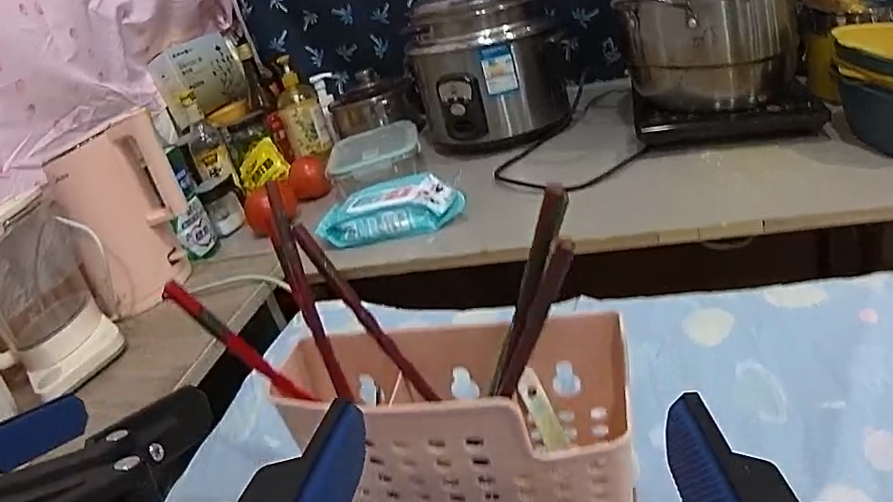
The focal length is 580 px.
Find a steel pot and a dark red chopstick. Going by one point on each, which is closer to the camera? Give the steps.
Steel pot: pixel (483, 50), depth ≈ 82.8 cm
Dark red chopstick: pixel (176, 290), depth ≈ 25.1 cm
Comparison: 25.1 < 82.8
Closer: dark red chopstick
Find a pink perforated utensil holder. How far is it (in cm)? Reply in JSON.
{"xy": [457, 494], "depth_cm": 28.8}
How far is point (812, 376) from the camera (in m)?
0.397
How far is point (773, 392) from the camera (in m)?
0.398
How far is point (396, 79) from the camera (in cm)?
110.9
